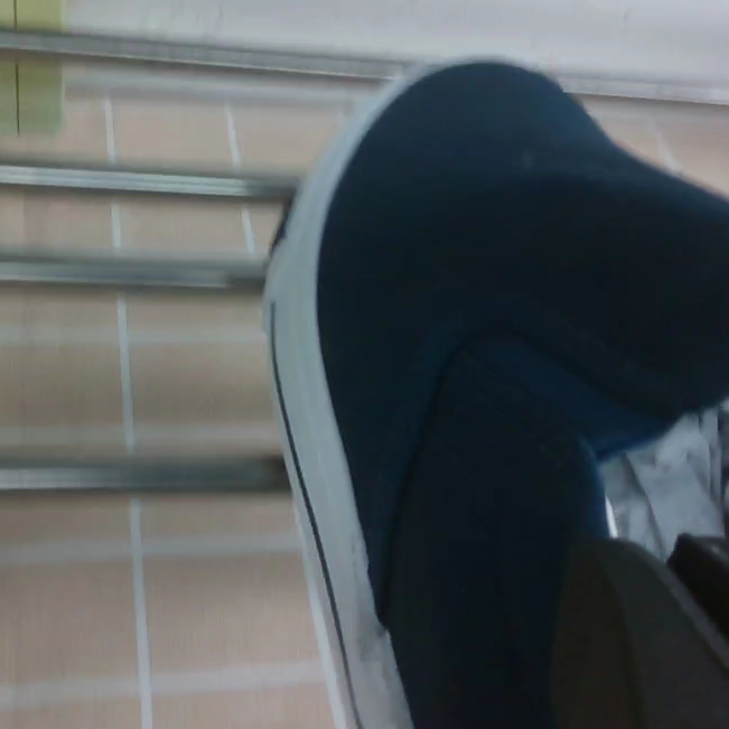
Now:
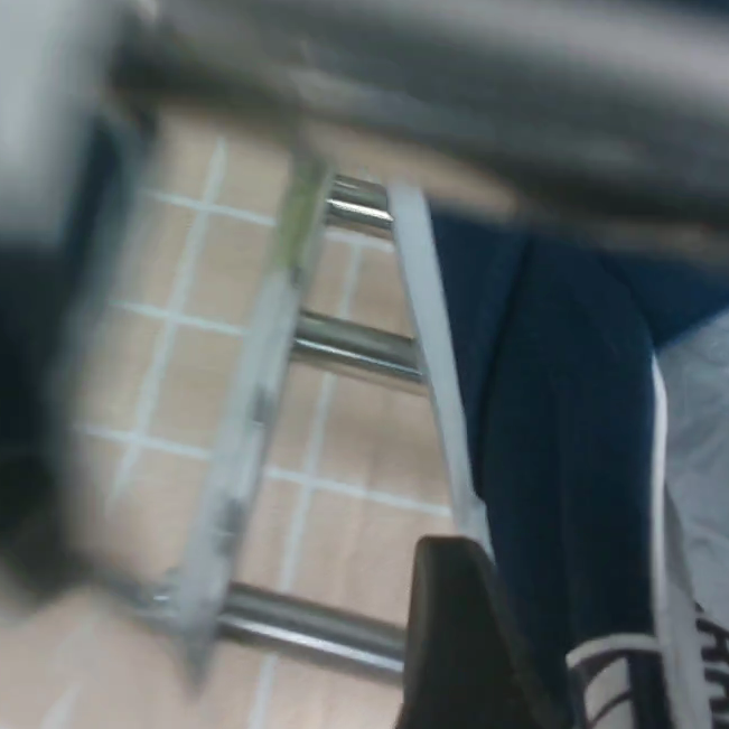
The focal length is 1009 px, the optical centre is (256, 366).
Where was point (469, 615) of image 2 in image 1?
on the gripper
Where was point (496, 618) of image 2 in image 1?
on the gripper
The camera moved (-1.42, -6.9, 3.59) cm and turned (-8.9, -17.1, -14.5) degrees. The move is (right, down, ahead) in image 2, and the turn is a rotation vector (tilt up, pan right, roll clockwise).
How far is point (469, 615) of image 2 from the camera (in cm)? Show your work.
Same point in image 1: it moves with the camera, so can't triangulate
Estimated depth ≈ 9.8 cm
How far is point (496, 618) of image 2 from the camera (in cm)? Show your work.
Same point in image 1: it moves with the camera, so can't triangulate
Estimated depth ≈ 9.7 cm
